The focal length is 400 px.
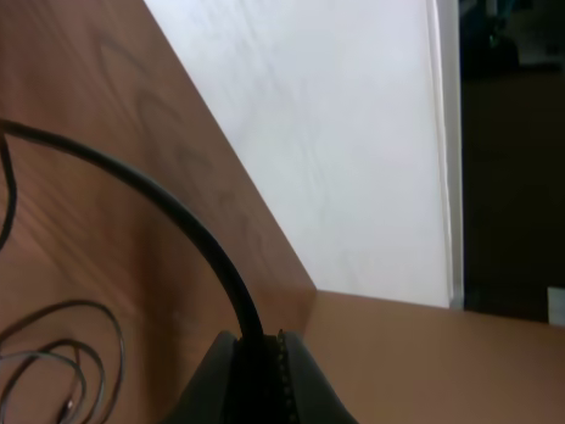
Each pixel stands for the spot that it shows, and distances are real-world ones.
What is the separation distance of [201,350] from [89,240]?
1.027 ft

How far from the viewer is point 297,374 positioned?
7.1 cm

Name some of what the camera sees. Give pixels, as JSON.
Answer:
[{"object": "black cable", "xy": [172, 206]}]

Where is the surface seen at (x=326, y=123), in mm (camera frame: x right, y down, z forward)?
(67, -135, 609)

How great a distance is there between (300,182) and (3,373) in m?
0.534

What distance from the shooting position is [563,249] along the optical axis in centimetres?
95.4

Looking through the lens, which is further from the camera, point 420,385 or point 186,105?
point 420,385

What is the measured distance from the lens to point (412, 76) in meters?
0.499

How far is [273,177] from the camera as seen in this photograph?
0.769 meters

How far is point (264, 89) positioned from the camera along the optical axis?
1.939 ft

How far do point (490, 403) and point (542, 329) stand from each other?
20.4 centimetres

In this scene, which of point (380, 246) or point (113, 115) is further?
point (380, 246)

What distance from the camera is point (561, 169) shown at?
3.449 ft

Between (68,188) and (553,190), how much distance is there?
3.613 feet

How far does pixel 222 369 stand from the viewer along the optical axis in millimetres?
73

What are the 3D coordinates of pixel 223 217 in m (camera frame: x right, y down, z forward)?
(-0.109, 0.010, 0.723)

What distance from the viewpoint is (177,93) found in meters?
0.593

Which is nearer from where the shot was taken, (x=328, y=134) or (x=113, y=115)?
(x=113, y=115)
